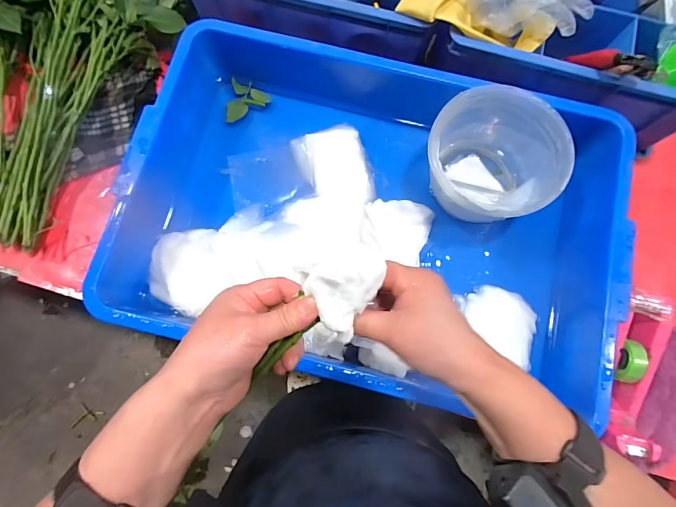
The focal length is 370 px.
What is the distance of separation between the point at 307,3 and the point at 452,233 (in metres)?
0.37

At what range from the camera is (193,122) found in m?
0.53

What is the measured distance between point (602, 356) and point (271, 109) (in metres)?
0.54

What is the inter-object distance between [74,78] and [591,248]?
758 millimetres

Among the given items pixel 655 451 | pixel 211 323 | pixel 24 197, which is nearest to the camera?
pixel 211 323

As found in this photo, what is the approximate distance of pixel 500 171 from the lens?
546 millimetres

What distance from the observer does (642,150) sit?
578mm

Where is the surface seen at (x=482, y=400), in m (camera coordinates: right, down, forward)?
(0.102, 0.104, 0.263)

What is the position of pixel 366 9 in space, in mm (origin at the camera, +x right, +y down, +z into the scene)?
(36, -313, 478)

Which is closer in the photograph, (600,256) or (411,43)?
(600,256)

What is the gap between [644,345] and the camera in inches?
17.40

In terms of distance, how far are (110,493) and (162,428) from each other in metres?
0.05

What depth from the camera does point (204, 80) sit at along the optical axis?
0.52 meters

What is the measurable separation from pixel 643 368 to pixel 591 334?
0.218ft

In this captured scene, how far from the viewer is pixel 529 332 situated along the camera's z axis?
49.3 centimetres

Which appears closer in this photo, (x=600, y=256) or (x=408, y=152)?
(x=600, y=256)

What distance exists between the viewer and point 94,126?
57.6 cm

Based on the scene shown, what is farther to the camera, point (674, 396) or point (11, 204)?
point (11, 204)

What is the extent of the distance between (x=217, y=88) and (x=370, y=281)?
1.458ft

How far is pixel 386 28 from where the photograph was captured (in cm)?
48.3

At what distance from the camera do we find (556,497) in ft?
0.76

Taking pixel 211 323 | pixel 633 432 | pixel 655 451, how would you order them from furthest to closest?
pixel 633 432 → pixel 655 451 → pixel 211 323

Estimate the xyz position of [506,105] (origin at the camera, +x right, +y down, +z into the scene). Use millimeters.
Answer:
(209, -184, 465)
